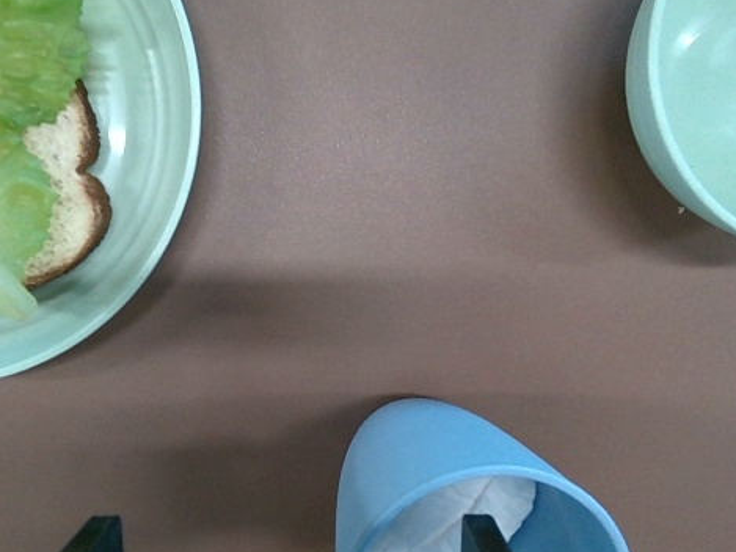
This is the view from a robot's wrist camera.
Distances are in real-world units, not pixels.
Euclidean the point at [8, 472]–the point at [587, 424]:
24.4 cm
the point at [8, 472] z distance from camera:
23.5 cm
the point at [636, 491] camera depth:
27.1 cm
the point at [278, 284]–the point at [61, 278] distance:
8.3 cm
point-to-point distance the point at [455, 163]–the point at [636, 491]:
16.5 cm
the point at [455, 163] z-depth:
24.8 cm
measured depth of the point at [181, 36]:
21.2 cm
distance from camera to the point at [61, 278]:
22.6 cm
